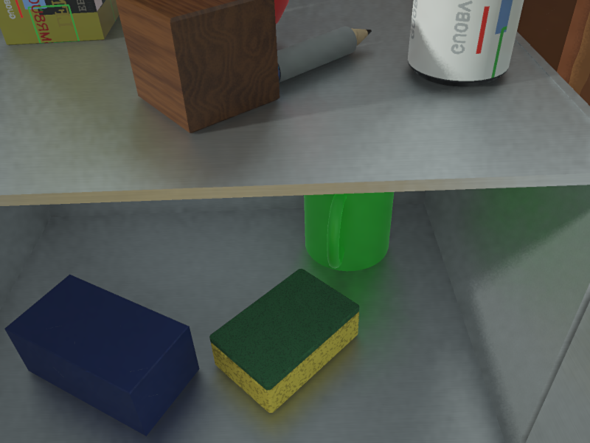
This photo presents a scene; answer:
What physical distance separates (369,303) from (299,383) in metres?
0.11

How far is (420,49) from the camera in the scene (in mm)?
273

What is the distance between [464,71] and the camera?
26.6 centimetres

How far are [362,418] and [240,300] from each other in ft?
0.49

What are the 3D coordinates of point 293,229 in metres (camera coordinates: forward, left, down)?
(0.547, 0.001, 0.008)

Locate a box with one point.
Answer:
[106, 351]

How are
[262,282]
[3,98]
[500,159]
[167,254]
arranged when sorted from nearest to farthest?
[500,159], [3,98], [262,282], [167,254]

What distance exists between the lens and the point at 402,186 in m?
0.21

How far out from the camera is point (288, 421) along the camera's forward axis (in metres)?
0.38

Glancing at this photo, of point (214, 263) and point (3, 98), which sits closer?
point (3, 98)

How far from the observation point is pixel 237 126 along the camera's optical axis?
0.821ft

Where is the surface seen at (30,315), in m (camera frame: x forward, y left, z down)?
(0.397, 0.196, 0.070)

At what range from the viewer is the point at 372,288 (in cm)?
47.8

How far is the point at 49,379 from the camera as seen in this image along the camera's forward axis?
407 millimetres

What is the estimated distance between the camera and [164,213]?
0.57 metres

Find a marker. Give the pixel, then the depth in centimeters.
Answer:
(318, 51), 28.9 centimeters

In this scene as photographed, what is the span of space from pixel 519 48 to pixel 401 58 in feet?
0.23

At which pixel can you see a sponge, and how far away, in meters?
(285,337), 0.394 meters

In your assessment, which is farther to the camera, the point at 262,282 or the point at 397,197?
the point at 397,197

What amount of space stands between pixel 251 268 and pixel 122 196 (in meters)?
0.30
